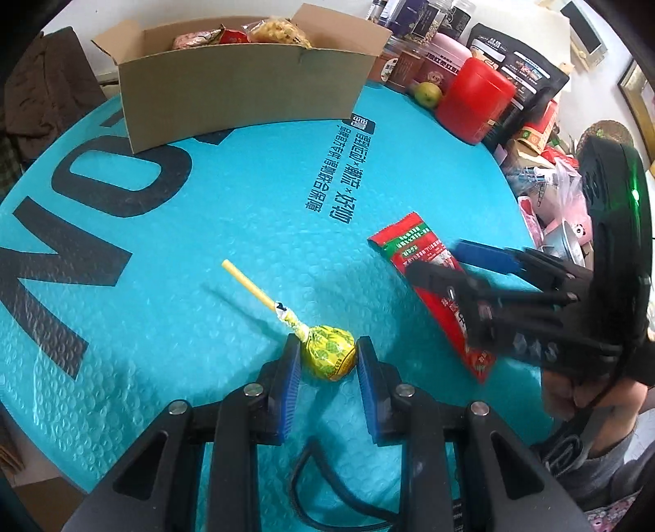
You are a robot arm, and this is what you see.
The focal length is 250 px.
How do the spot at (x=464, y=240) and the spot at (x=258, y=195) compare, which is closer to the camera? The spot at (x=258, y=195)
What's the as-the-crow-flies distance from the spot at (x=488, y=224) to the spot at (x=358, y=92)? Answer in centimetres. 20.5 centimeters
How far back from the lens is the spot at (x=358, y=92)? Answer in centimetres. 21.3 centimeters
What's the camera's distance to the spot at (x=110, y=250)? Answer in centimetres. 11.3 centimeters
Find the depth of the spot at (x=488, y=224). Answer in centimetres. 23.9 centimeters
